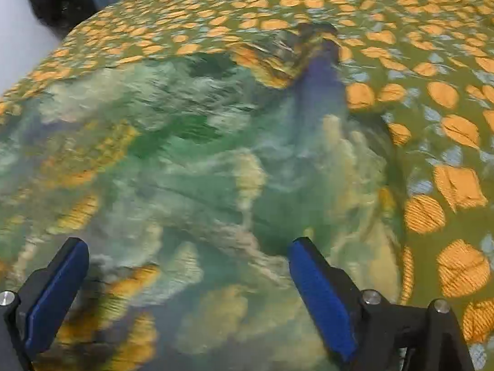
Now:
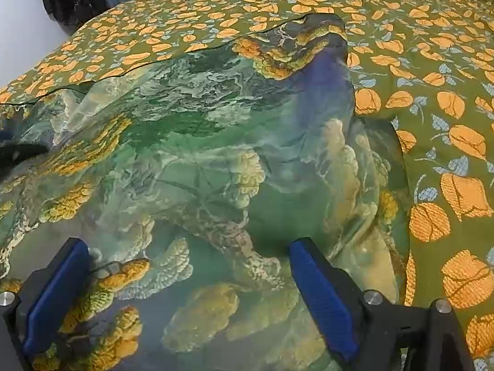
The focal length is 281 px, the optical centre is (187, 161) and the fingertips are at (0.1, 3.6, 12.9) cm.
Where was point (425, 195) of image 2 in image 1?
[419, 188]
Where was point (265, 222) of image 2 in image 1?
[268, 222]
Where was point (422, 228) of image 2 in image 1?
[417, 221]
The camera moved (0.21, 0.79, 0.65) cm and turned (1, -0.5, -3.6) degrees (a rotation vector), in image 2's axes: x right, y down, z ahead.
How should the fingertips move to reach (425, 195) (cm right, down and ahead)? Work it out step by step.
In image 1: (419, 188)
Lens distortion: too large to triangulate
Depth by eye ≈ 13.1 cm
Right of the camera ≈ 15.4 cm
Down from the camera ≈ 2.2 cm
From the fingertips = (right, down, depth) − fingertips = (15.4, 2.2, 13.1) − (0.1, 3.6, 12.9) = (15.3, -1.4, 0.2) cm
Is that point where the fingertips would close? no
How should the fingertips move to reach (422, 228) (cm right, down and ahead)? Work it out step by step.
In image 1: (417, 221)
Lens distortion: too large to triangulate
Depth by eye ≈ 11.6 cm
Right of the camera ≈ 13.6 cm
Down from the camera ≈ 3.9 cm
From the fingertips = (right, down, depth) − fingertips = (13.6, 3.9, 11.6) − (0.1, 3.6, 12.9) = (13.5, 0.3, -1.3) cm
Is that point where the fingertips would close? no
